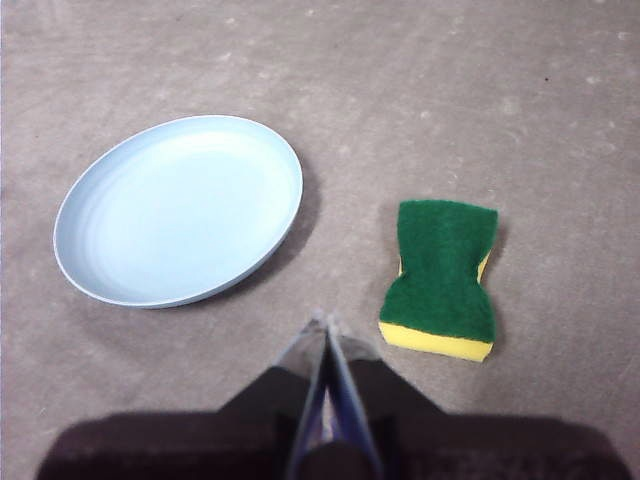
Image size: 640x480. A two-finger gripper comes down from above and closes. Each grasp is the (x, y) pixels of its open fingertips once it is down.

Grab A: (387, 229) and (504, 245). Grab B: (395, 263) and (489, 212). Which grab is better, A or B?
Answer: A

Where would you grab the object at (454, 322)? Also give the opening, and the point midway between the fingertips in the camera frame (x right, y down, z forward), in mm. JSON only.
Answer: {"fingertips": [[382, 275], [498, 291]], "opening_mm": 77, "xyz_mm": [76, 31, 307]}

